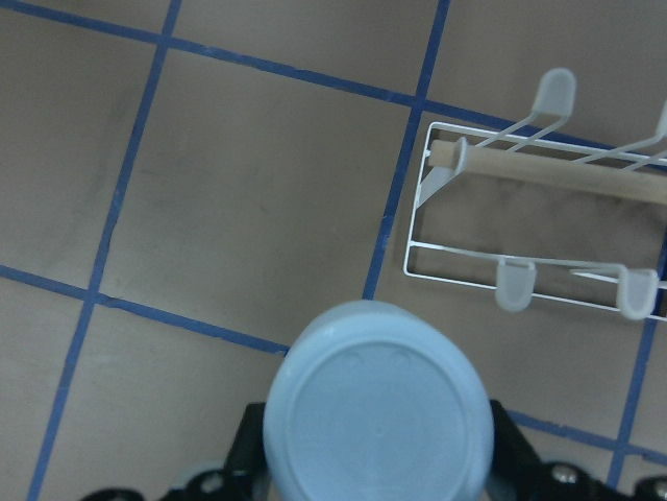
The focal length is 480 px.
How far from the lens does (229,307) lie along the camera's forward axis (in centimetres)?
42.4

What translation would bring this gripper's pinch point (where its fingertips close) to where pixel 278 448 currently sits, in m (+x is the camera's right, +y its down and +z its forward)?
(-0.027, -0.008, -0.034)

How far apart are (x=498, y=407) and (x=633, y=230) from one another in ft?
1.11

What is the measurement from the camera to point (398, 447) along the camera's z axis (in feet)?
0.41

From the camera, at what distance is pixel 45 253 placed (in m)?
0.43

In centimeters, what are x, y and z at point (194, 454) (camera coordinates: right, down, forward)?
(-12.7, 18.1, 42.0)

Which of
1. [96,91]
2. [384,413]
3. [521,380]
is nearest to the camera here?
[384,413]

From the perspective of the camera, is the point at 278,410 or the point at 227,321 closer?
the point at 278,410

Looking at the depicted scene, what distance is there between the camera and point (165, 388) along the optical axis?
42.4 centimetres

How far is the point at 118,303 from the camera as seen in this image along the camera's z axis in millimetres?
429

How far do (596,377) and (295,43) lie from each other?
0.39 m

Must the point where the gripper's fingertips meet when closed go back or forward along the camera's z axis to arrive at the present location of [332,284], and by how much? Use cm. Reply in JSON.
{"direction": "forward", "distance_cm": 26.0}

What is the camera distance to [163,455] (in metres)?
0.42

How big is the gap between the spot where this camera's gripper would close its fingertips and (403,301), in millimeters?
261

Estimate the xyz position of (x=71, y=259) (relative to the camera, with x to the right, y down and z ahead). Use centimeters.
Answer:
(-24.1, 1.1, 43.3)

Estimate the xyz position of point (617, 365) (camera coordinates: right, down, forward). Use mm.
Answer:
(234, 100, 405)

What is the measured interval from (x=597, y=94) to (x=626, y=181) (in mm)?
217

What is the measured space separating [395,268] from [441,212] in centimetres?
6.3

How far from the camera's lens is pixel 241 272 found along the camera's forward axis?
0.42 meters

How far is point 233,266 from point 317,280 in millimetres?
75

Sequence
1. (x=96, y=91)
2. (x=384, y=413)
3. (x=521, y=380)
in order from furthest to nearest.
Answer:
(x=96, y=91) → (x=521, y=380) → (x=384, y=413)

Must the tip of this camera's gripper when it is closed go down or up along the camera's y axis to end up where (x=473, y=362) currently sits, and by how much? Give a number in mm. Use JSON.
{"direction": "down", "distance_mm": 38}

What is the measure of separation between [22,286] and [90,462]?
169 mm

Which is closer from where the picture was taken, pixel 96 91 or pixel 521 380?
pixel 521 380

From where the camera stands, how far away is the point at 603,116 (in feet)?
1.36

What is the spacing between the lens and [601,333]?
0.41m

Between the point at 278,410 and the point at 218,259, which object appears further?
the point at 218,259
